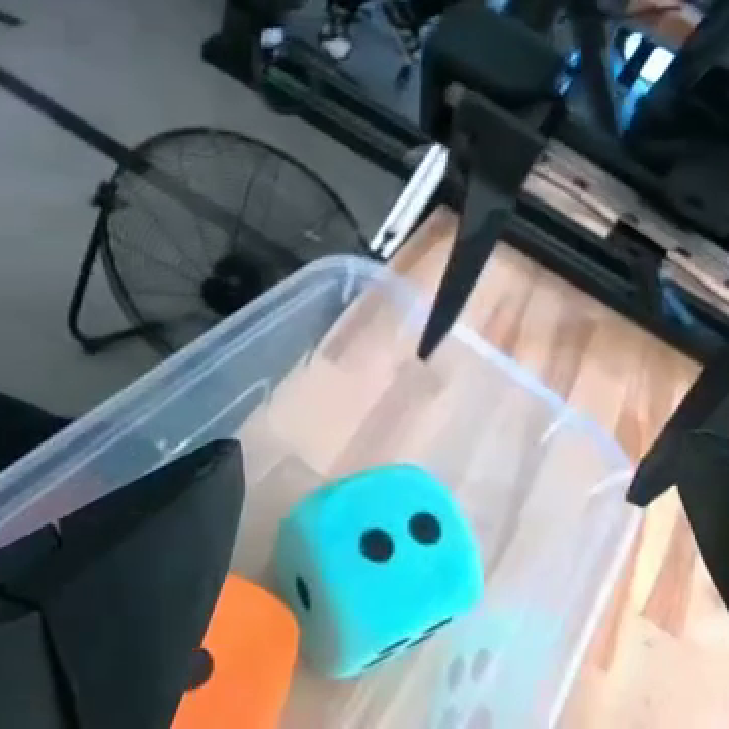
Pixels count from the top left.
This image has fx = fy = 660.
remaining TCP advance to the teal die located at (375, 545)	16.1 cm.
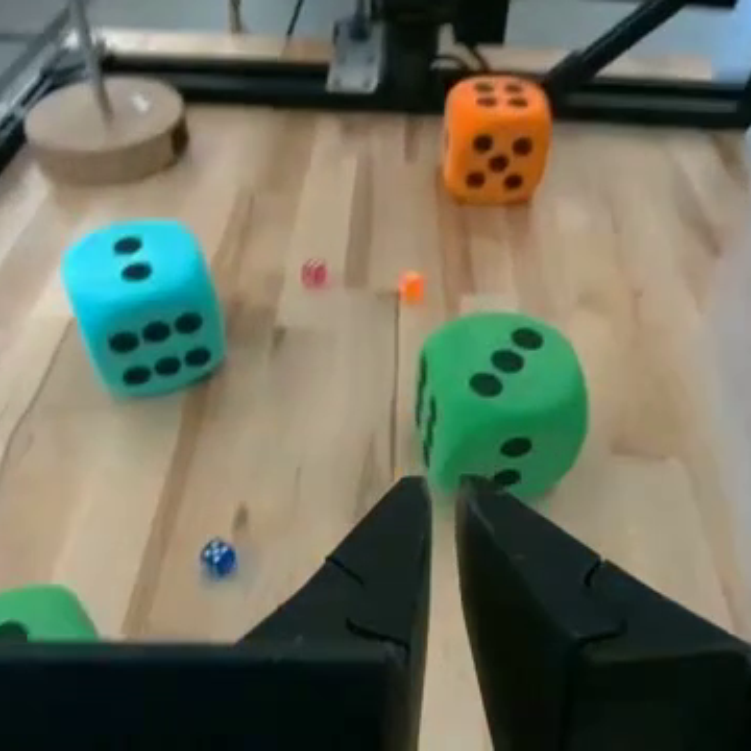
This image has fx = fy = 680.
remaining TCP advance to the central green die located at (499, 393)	21.7 cm.
